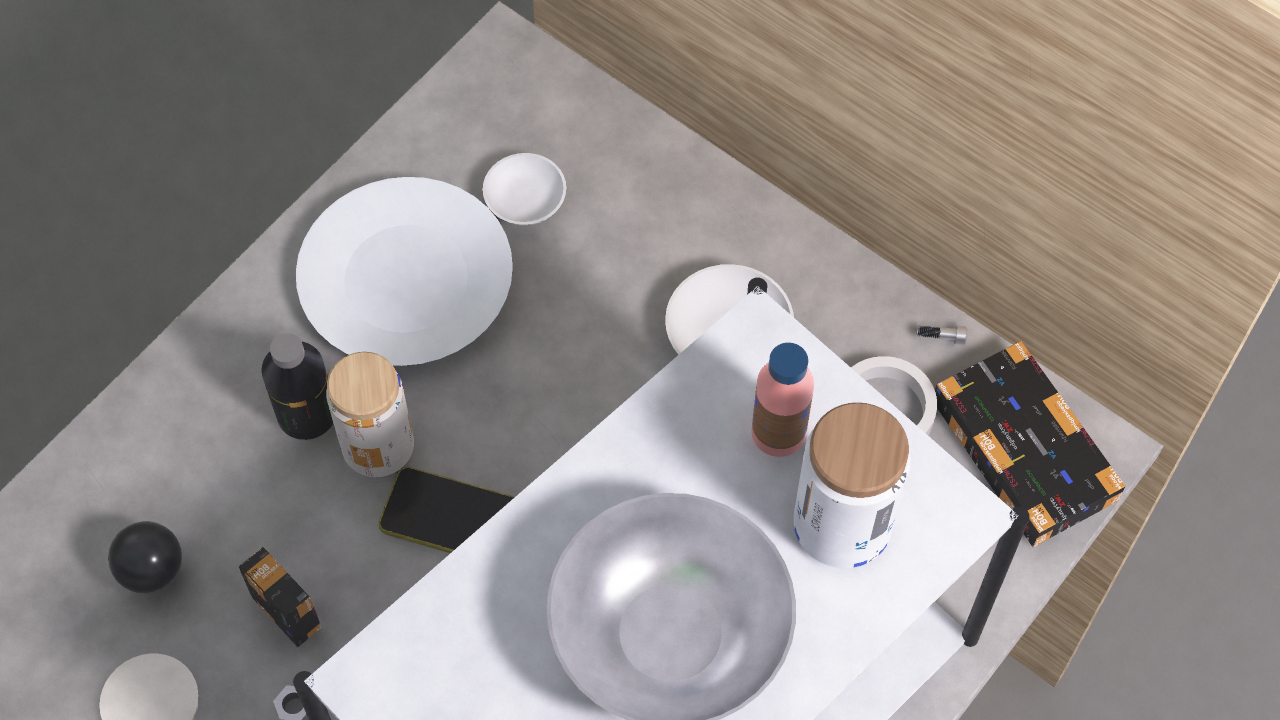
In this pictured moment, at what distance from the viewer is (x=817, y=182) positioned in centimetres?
229.6

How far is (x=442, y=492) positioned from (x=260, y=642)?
219mm

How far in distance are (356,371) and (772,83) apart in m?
0.547

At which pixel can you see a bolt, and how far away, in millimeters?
(944, 333), 2126 millimeters

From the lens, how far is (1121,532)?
242.5cm

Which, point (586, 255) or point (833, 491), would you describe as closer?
point (833, 491)

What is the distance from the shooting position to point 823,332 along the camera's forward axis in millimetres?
2142

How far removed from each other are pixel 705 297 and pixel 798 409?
475mm

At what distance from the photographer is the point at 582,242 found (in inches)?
86.16

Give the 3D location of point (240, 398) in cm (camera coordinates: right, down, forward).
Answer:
(-39.0, 3.8, 210.8)

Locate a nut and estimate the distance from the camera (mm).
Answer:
(282, 702), 1952 mm

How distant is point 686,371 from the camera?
179.8 centimetres

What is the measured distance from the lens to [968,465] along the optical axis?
2.077 metres

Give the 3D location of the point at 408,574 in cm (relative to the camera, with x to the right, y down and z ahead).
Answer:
(-21.7, 20.1, 202.5)

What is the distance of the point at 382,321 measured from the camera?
214.2 cm

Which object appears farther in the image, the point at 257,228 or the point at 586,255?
the point at 257,228

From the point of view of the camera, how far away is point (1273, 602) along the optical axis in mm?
2934

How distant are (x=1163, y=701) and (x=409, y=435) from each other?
129.0 cm

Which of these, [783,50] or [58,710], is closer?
[58,710]
